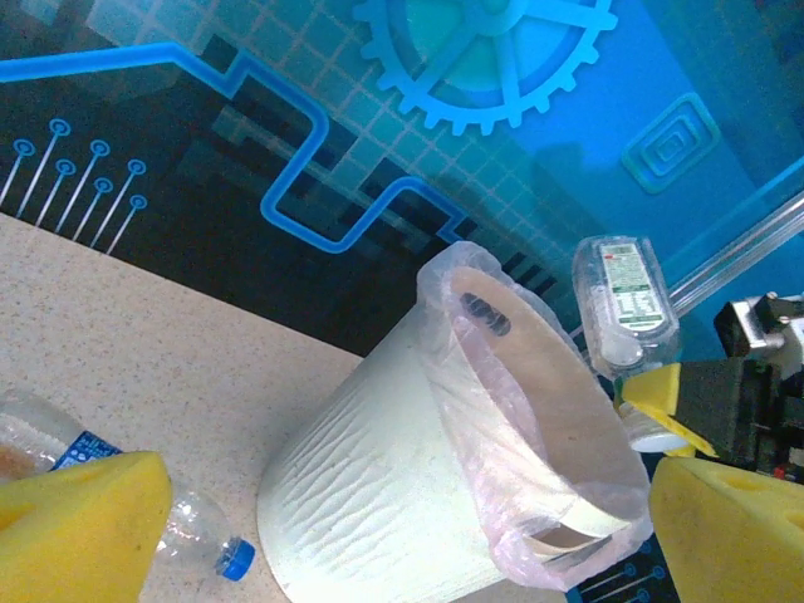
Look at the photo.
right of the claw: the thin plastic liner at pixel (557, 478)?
yes
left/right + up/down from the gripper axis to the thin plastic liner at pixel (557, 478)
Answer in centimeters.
The gripper should go 9.5 centimeters right and 16.9 centimeters down.
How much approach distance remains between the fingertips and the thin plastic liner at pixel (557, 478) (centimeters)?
Estimated 15.9 centimeters.
